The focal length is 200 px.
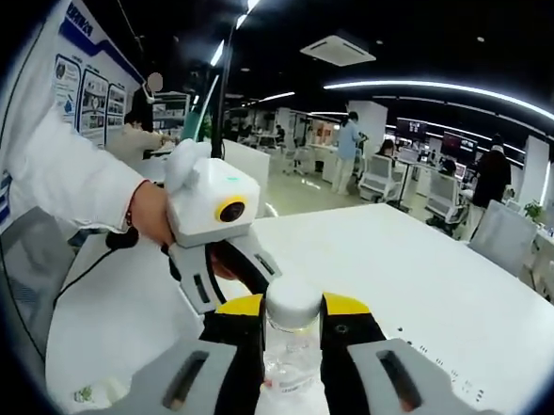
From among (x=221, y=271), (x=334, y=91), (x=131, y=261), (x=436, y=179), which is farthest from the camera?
(x=334, y=91)

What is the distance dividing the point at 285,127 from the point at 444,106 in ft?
14.72

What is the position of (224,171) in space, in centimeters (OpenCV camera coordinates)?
(-4.1, -2.8, 14.9)

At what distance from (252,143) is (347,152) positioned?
2844 mm

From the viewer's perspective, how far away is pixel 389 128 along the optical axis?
4605mm

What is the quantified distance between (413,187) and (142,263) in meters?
5.11

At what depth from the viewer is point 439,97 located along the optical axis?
3001 millimetres

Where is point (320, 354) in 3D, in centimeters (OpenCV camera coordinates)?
(5.6, 20.4, 21.5)

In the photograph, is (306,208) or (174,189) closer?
(174,189)

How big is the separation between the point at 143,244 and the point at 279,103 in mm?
5633

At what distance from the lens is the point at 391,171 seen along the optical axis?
2.38 m

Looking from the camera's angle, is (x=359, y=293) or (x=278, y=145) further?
(x=278, y=145)

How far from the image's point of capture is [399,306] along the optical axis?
0.951 feet

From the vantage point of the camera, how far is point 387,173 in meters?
2.41

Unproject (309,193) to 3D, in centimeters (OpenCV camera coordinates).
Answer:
(59.1, -25.5, 354.0)

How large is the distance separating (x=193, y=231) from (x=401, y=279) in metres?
0.43

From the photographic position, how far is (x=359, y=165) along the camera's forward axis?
332.2cm

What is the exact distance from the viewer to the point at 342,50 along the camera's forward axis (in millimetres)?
2151

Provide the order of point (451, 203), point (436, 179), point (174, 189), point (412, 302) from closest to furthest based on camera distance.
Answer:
point (174, 189) < point (412, 302) < point (451, 203) < point (436, 179)

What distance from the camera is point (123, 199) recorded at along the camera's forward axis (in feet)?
0.60

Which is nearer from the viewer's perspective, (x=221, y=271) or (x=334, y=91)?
(x=221, y=271)

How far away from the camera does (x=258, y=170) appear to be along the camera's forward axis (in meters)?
1.96

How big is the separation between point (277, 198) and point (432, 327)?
9.693ft
